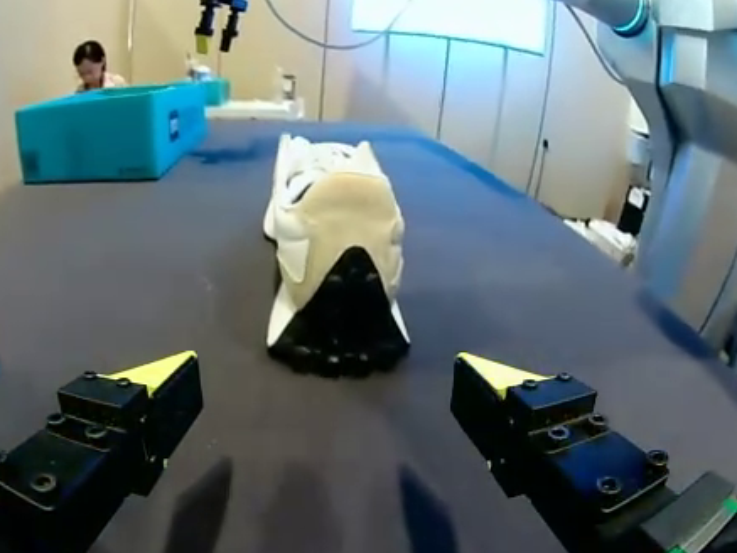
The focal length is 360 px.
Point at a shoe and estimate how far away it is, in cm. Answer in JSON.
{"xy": [334, 220], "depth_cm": 18.4}
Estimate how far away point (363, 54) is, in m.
2.17
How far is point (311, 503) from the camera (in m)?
0.13
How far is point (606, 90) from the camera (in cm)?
193.8
